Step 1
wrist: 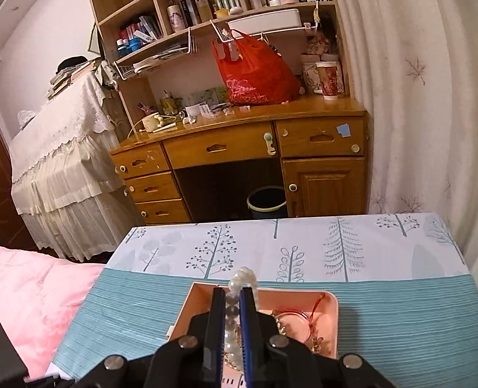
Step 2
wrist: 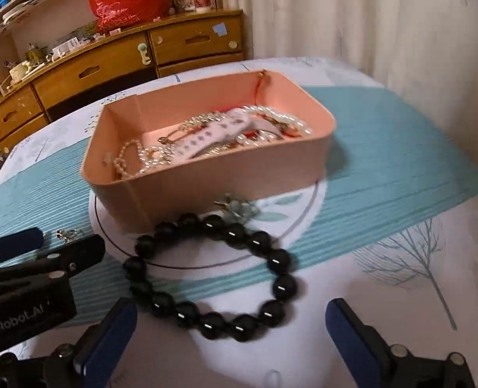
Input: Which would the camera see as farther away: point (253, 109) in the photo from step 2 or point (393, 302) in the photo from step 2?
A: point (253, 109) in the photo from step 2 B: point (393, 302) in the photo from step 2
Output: A
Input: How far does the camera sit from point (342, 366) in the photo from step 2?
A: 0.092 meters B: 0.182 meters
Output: A
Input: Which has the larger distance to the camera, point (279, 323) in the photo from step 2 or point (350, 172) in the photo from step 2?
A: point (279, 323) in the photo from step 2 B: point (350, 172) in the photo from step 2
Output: B
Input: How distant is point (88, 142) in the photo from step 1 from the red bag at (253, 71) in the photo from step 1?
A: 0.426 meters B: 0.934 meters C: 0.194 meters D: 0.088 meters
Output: B
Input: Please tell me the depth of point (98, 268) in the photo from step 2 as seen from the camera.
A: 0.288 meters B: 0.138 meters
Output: B
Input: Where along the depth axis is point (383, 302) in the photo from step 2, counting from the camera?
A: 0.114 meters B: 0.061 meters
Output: A
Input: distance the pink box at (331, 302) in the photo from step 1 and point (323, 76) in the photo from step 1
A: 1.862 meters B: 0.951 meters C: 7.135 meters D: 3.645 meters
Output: B
